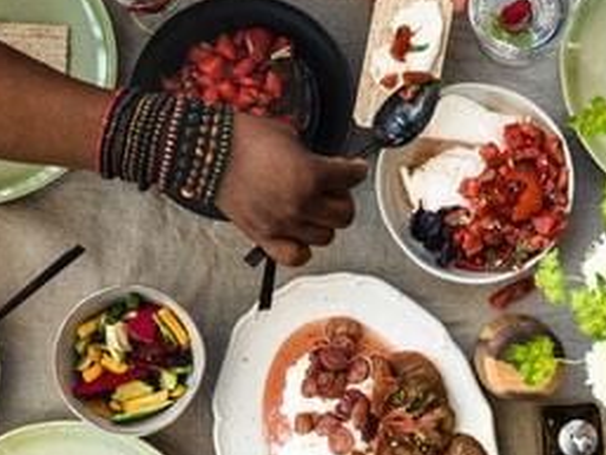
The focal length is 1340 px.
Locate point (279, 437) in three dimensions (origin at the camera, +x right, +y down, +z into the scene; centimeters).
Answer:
(-3, 22, 143)

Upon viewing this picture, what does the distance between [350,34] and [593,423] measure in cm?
50

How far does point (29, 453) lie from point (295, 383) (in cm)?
31

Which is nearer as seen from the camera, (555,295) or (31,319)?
(555,295)

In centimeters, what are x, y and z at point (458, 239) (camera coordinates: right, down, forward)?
(16, 1, 140)

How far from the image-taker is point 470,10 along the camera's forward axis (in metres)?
1.48

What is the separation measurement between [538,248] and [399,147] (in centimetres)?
18

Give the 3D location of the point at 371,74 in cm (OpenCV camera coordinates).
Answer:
(7, -16, 144)

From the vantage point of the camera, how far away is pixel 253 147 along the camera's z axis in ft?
4.09

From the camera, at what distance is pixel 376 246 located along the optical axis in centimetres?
148

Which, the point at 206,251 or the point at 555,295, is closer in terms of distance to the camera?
the point at 555,295

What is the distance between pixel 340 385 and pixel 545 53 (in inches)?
16.9

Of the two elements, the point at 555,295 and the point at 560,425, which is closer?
the point at 555,295

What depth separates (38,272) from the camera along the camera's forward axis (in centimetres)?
150

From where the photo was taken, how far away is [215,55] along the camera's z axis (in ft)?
4.75

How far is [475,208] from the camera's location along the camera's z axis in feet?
4.59

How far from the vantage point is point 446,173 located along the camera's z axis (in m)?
1.42

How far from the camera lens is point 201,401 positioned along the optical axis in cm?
147

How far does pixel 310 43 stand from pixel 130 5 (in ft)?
0.66

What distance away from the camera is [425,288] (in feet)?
4.80

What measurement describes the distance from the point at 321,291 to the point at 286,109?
0.64 ft
